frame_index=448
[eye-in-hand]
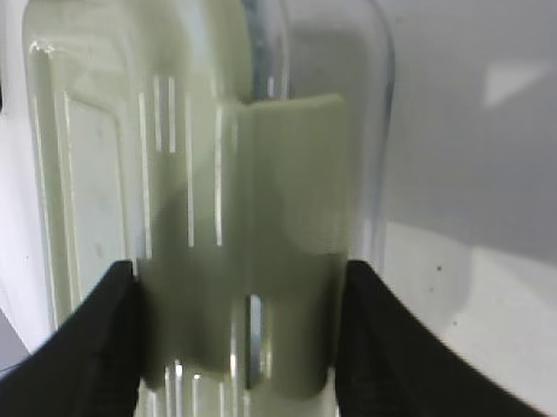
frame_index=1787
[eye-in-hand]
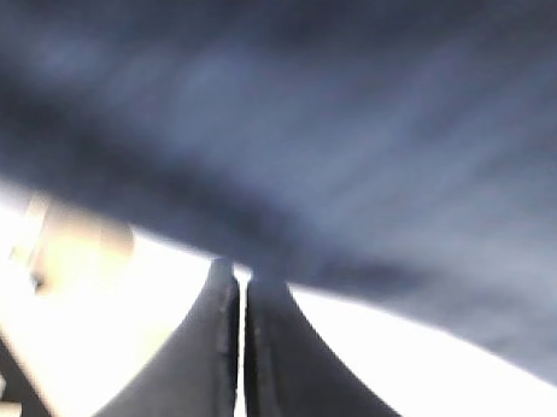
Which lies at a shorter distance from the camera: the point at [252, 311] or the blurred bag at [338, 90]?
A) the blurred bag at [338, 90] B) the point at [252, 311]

B) the point at [252, 311]

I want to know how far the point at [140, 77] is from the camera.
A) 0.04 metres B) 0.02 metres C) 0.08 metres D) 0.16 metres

D) 0.16 metres

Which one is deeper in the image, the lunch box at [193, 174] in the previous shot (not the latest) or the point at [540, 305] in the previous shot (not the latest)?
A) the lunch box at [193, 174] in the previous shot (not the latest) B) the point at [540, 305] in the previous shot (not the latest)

B) the point at [540, 305] in the previous shot (not the latest)

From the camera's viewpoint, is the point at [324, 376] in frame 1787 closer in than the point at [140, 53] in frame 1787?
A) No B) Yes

B) Yes

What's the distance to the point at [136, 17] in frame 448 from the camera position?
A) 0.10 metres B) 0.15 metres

A) 0.10 metres

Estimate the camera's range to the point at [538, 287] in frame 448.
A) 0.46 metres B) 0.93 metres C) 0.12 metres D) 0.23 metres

C) 0.12 metres

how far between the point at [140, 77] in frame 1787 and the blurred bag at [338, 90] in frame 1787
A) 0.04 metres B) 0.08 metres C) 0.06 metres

C) 0.06 metres

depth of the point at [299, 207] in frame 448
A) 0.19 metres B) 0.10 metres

B) 0.10 metres

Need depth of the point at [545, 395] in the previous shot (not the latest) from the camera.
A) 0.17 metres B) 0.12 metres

B) 0.12 metres

